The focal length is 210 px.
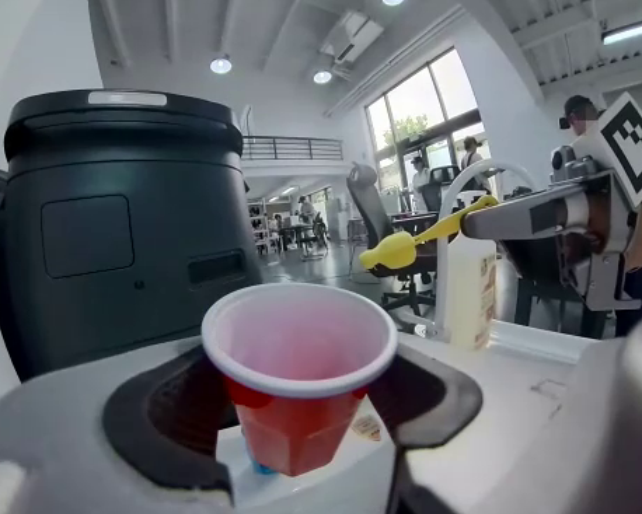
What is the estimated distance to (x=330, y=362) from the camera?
0.119m

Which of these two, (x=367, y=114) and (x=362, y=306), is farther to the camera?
(x=367, y=114)

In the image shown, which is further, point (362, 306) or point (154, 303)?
point (154, 303)

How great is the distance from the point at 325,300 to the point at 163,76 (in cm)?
617.2

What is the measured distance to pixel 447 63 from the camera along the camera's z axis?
3.161 metres

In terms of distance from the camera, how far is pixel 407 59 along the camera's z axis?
11.303 ft

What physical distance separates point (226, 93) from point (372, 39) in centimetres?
383.2

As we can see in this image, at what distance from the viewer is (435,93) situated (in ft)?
12.227

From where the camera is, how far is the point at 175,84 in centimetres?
326.6

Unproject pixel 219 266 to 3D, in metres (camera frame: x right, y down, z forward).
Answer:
(-0.196, 0.023, 0.384)

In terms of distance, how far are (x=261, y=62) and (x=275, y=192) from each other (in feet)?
12.075

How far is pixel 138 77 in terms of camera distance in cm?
267.9

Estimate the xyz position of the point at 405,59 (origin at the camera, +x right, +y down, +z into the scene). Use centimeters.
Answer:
(209.0, -434.9, 346.3)

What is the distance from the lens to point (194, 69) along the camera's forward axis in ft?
10.736

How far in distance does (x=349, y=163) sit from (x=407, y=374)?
6.887 m

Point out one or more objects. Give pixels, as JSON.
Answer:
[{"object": "red cup", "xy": [299, 367]}]

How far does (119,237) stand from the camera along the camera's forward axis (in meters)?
0.249
